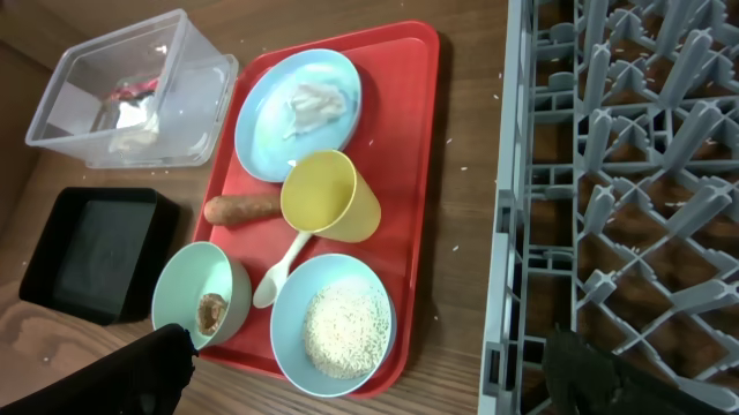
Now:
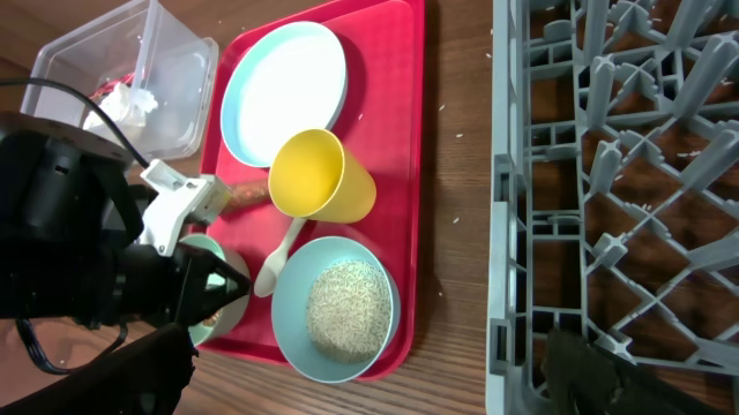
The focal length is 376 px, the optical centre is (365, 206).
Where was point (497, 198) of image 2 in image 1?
[498, 230]
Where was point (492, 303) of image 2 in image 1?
[489, 327]
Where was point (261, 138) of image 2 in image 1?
[273, 154]
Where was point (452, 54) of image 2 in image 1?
[461, 93]
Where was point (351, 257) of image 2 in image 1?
[352, 275]
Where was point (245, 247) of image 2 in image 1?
[248, 257]
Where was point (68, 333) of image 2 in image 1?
[57, 331]
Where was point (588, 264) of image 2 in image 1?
[578, 299]
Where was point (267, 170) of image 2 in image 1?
[278, 185]
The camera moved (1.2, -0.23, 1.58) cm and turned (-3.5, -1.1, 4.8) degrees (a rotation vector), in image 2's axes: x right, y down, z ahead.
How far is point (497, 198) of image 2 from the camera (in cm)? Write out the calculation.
Same point in image 1: (498, 230)
Lens distortion: small
With the camera's turn undone = (498, 230) rotated by (3.5, 1.1, -4.8) degrees = (507, 196)
Disparity in x = 507 - 497 = 10 px
Pixels from centre = 507 - 365 = 142 px
Depth = (focal length * move right - pixels from centre * move ahead) / disparity = (376 * 1.2 - 142 * 1.58) / 10 = (451.2 - 224.36) / 10 = 226.84 / 10 = 22.7 cm
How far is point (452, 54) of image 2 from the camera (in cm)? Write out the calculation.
Same point in image 1: (461, 93)
Lens distortion: small
With the camera's turn undone = (461, 93) rotated by (3.5, 1.1, -4.8) degrees = (460, 59)
Disparity in x = 460 - 452 = 8 px, too small to triangulate
Depth by eye: about 36.8 cm
